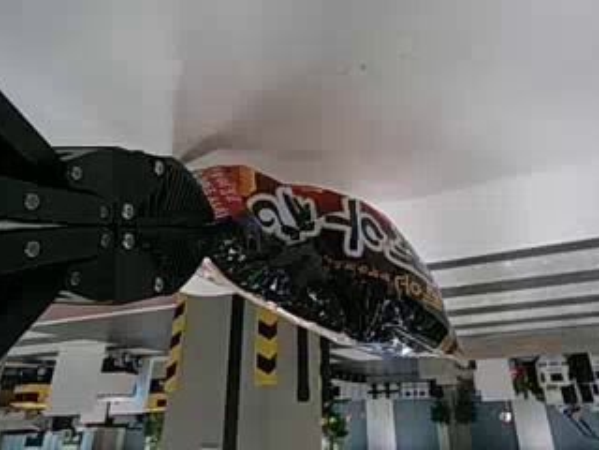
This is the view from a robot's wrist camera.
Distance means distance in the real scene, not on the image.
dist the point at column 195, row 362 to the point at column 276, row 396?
About 0.53m
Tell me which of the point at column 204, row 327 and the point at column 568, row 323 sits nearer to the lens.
The point at column 204, row 327
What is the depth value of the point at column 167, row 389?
About 2.53m
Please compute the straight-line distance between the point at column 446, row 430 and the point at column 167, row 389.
About 12.50m
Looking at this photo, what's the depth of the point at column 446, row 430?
About 12.38m
